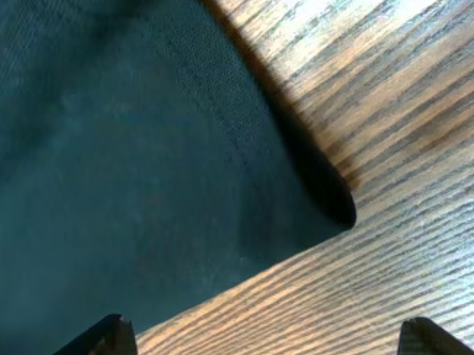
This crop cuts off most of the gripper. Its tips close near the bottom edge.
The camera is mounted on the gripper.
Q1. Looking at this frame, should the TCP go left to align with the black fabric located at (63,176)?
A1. yes

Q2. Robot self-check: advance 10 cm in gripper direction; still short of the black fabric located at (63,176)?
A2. no

